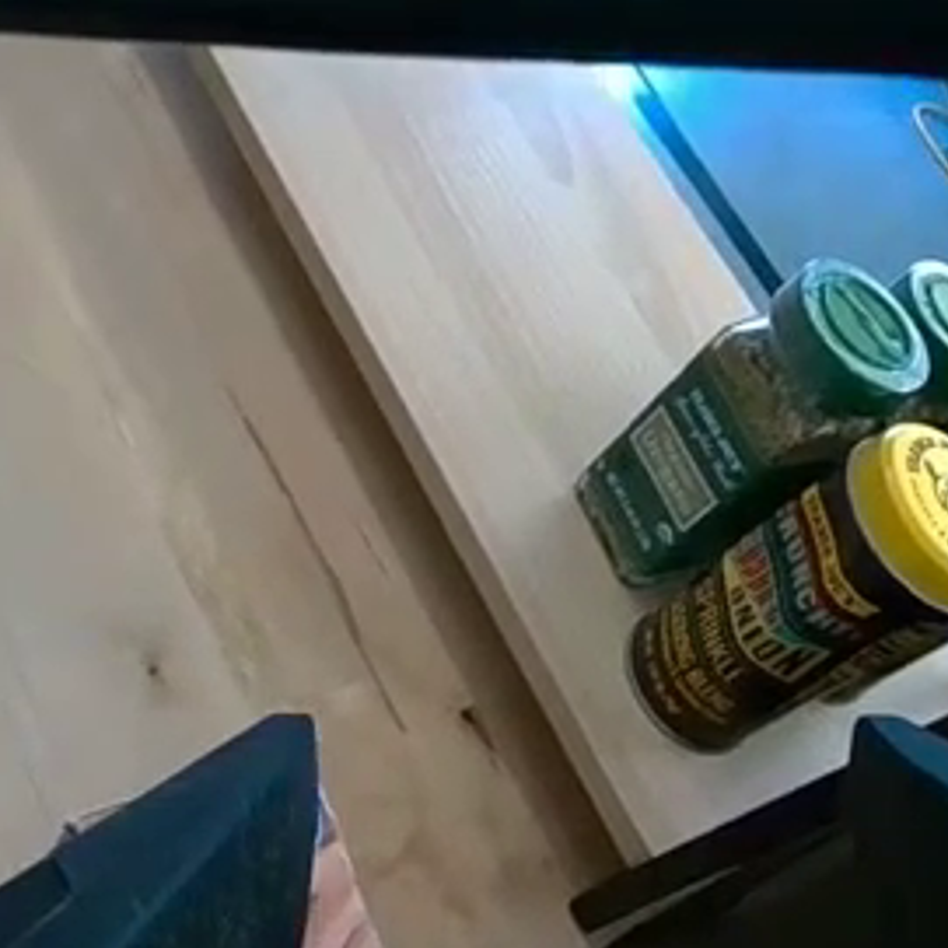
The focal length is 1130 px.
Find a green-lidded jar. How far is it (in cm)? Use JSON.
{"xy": [806, 372], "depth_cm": 29.8}
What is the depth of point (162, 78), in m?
0.448
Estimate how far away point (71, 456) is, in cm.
34.6
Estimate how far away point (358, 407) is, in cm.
41.1
